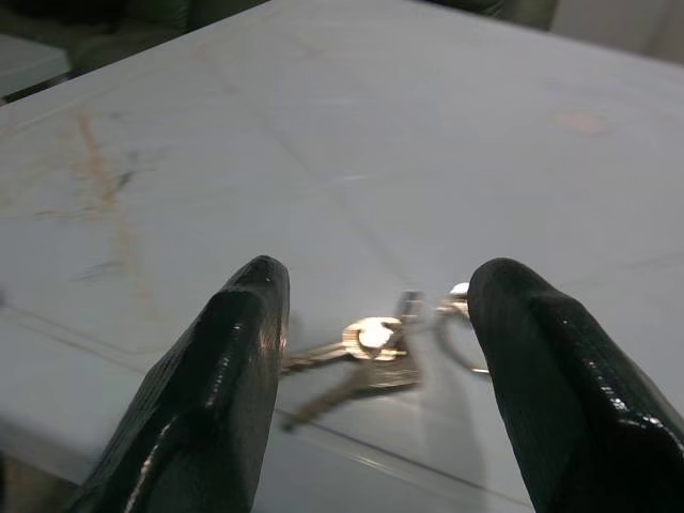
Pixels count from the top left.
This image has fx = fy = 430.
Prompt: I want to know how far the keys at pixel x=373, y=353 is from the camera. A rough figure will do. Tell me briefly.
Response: Roughly 16cm.

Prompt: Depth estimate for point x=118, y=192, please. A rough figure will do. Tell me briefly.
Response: Roughly 22cm from the viewpoint.

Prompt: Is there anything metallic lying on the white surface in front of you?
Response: Yes, a bunch of keys is lying there.

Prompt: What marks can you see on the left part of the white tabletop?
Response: Orange-brown stains and dark scuffs

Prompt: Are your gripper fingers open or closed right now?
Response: Your gripper fingers are open, with a gap between them.

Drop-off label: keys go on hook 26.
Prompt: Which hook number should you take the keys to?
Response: The keys should go on hook 26.

